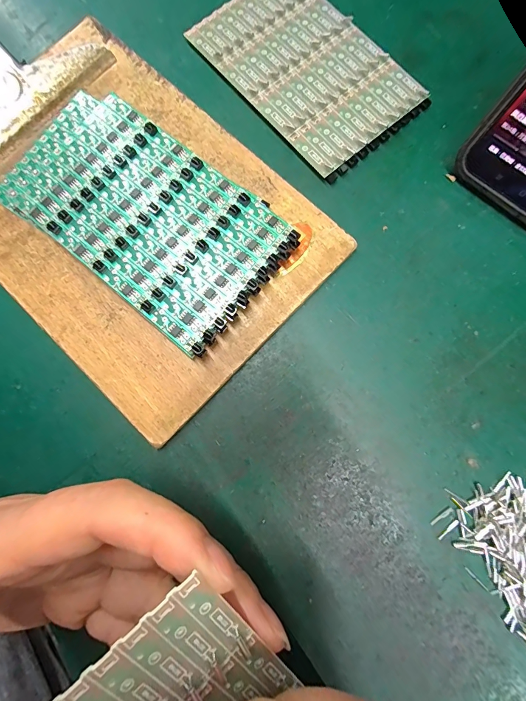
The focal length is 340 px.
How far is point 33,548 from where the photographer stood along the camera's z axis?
100mm

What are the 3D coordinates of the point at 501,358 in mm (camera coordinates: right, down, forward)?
(119, 4, 173)

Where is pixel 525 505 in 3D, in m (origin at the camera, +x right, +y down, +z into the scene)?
(0.120, 0.070, 0.161)

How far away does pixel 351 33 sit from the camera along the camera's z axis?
194mm

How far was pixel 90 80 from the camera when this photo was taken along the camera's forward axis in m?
0.19

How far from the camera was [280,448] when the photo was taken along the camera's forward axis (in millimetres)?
168

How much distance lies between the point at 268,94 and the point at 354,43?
6.2 cm

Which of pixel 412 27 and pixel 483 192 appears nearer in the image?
pixel 483 192

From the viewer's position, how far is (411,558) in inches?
6.34

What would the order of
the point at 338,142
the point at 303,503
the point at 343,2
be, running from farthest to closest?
the point at 343,2 → the point at 338,142 → the point at 303,503

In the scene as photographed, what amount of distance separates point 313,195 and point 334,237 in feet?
0.10

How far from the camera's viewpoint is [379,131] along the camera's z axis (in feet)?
0.61

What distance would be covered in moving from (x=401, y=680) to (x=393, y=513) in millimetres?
67

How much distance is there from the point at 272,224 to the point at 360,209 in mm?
55

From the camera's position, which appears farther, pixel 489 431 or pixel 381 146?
pixel 381 146

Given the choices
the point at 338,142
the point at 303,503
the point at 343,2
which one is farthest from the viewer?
the point at 343,2

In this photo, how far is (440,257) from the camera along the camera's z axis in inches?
7.11

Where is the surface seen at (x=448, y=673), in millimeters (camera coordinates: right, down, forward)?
(79, 139, 155)

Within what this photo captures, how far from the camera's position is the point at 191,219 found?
0.547ft

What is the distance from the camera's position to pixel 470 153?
0.17 metres

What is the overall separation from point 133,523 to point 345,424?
0.348ft

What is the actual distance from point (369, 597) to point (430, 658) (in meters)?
0.03

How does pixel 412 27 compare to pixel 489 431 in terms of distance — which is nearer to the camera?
pixel 489 431
